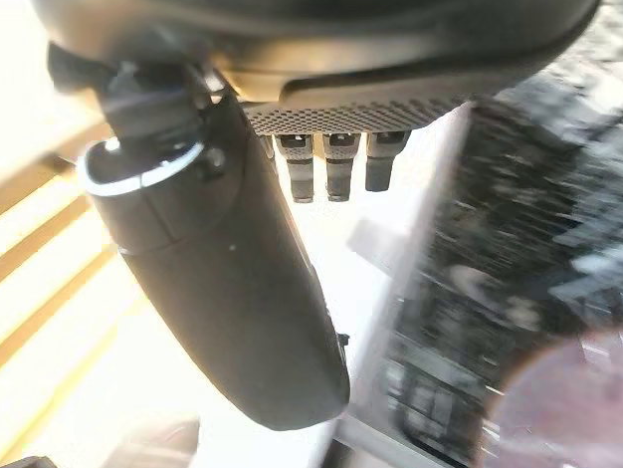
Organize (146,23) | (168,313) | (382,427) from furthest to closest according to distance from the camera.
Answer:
1. (382,427)
2. (168,313)
3. (146,23)

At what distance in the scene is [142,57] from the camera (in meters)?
0.04

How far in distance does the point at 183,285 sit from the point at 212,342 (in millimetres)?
17

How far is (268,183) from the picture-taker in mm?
62

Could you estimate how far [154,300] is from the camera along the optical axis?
6.2 centimetres

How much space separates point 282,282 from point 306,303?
0.01 metres

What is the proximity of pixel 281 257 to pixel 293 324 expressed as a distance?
0.061 feet

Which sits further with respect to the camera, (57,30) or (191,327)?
(191,327)

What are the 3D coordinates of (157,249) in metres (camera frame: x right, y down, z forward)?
(-0.028, 0.003, 0.054)

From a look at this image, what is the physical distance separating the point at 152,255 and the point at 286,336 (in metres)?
0.04

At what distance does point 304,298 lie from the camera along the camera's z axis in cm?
7.2

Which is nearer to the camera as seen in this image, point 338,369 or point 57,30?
point 57,30

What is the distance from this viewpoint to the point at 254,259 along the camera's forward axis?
6.0 cm

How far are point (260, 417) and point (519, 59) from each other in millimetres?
102

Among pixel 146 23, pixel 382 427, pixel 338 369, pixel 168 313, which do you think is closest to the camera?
pixel 146 23

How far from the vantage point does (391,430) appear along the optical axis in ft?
0.65

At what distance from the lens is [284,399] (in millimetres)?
85

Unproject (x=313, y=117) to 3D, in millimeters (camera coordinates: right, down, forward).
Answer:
(0, -26, 70)

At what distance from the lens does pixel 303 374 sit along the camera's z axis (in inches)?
3.21

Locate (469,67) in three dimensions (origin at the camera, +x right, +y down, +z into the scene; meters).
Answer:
(0.024, -0.025, 0.047)

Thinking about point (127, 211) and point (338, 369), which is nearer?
point (127, 211)

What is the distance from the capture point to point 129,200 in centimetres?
4.9

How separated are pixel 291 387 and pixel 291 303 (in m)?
0.03
